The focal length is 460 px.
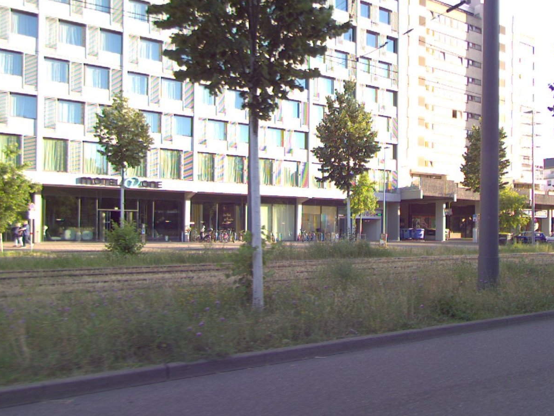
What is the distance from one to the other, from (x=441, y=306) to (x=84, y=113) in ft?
112

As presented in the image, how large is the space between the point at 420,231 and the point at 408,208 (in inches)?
274

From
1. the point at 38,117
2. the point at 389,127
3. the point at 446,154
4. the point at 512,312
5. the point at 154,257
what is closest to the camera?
the point at 512,312

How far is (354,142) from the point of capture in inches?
778

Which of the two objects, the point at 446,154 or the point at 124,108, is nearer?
the point at 124,108

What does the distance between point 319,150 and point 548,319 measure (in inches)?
593

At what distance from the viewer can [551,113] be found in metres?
11.8

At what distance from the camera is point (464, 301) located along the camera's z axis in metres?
6.84

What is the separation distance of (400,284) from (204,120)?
3370 centimetres

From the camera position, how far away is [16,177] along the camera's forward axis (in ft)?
85.8

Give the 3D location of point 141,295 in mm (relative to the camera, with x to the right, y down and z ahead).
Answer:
(-2186, 1371, 7448)

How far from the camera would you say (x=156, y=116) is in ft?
124

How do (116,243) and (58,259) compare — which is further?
(116,243)

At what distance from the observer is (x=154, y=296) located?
7.23m

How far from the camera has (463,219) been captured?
6374 cm

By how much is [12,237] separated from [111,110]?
24.0 m

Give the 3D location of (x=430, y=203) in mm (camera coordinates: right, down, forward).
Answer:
(20617, -600, 60555)

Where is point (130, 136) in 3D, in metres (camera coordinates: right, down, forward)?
(-5.10, -2.38, 16.21)

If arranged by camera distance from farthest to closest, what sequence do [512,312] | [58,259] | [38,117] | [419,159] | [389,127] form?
1. [419,159]
2. [389,127]
3. [38,117]
4. [58,259]
5. [512,312]

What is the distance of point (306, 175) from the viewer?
44.2 meters

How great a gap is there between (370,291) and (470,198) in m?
55.9

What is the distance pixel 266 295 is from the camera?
6616 millimetres

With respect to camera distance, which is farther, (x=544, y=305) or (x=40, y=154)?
(x=40, y=154)
